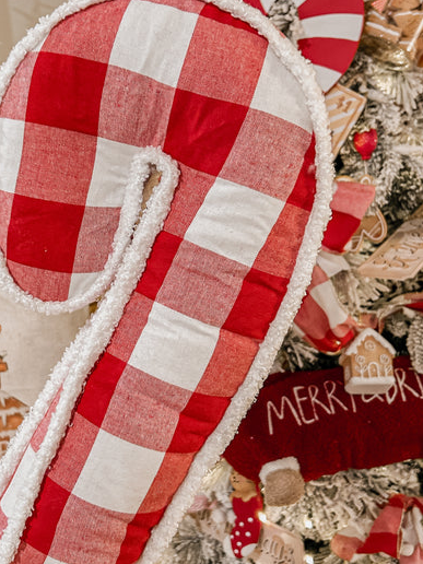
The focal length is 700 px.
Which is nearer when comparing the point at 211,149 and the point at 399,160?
the point at 211,149

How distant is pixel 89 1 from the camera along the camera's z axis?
0.54 metres

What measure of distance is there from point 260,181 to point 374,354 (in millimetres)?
474

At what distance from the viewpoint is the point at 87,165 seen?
21.6 inches

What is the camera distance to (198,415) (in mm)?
598

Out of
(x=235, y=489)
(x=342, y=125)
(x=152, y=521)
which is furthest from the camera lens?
(x=235, y=489)

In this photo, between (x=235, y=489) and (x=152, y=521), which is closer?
(x=152, y=521)

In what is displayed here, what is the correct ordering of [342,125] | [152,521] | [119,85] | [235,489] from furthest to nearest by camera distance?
[235,489]
[342,125]
[152,521]
[119,85]

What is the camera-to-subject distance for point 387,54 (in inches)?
34.9

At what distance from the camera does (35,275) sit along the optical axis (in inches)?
22.7

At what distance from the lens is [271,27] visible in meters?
0.55

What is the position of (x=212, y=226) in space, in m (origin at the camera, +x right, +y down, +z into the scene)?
(0.00, -0.04, 0.56)

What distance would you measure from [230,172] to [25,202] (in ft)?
0.54

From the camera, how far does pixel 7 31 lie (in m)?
1.34

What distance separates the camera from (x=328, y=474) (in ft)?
3.35

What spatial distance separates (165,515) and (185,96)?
37 cm

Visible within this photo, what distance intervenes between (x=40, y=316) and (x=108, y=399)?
46 centimetres

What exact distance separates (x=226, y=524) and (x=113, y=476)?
1.76ft

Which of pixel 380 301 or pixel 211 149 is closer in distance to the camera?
pixel 211 149

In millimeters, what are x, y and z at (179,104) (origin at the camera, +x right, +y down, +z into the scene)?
(-25, -137, 535)

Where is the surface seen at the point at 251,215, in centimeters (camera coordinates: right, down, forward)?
(3, -5, 56)

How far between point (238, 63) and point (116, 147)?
11 cm

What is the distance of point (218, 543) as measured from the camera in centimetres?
111
